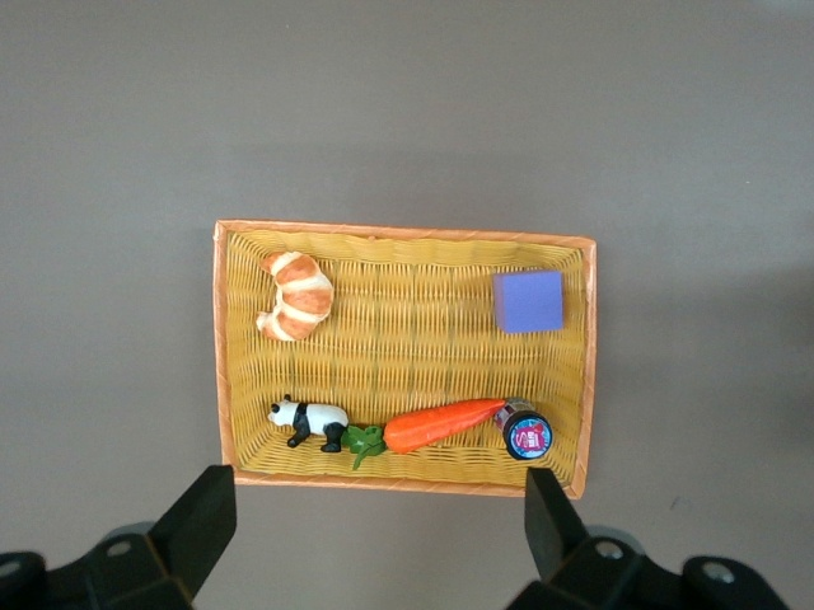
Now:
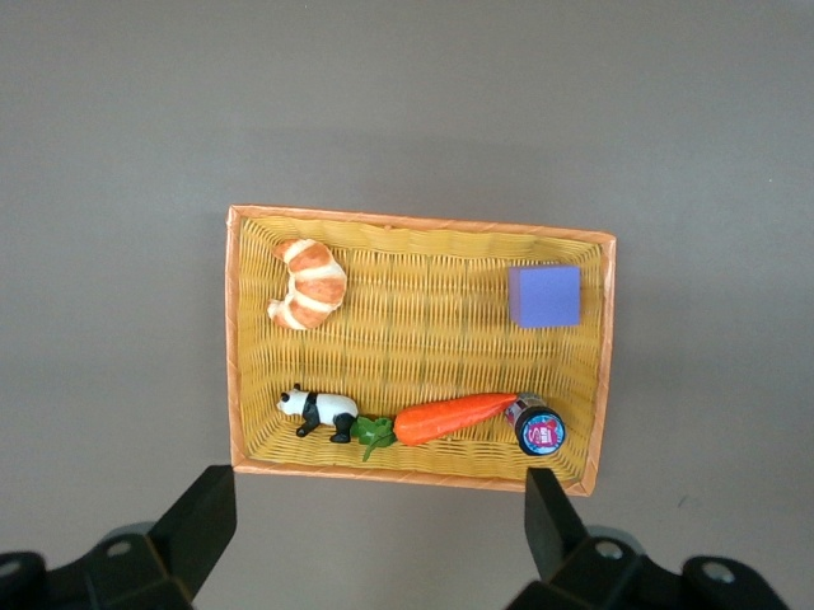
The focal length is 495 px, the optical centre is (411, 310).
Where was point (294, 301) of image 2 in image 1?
[282, 313]
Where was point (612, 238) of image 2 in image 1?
[592, 242]
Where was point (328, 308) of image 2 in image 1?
[316, 318]
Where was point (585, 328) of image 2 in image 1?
[570, 332]
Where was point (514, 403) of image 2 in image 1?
[502, 408]
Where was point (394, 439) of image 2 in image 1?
[385, 447]
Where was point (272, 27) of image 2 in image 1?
[255, 46]
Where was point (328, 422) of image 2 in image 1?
[319, 432]
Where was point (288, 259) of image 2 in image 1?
[275, 272]
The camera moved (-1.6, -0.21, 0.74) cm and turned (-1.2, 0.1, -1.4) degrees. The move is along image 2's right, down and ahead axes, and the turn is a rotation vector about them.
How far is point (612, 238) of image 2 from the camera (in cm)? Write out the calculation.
In image 1: (592, 242)
Lens distortion: small
Without the rotation = (592, 242) rotated by (1.2, -0.1, 1.4) degrees = (593, 236)
Shift in x = 593 - 612 = -19 px
Pixels from centre = 593 - 411 = 182 px
Depth = (focal length * move right - pixels from centre * move ahead) / shift = (495 * (-1.6) - 182 * 0.74) / (-19) = (-792 - 134.68) / (-19) = -926.68 / (-19) = 48.8 cm
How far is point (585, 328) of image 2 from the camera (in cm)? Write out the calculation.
In image 1: (570, 332)
Lens distortion: small
Without the rotation = (570, 332) rotated by (1.2, -0.1, 1.4) degrees = (568, 325)
Shift in x = 568 - 585 = -17 px
Pixels from centre = 568 - 411 = 157 px
Depth = (focal length * move right - pixels from centre * move ahead) / shift = (495 * (-1.6) - 157 * 0.74) / (-17) = (-792 - 116.18) / (-17) = -908.18 / (-17) = 53.4 cm
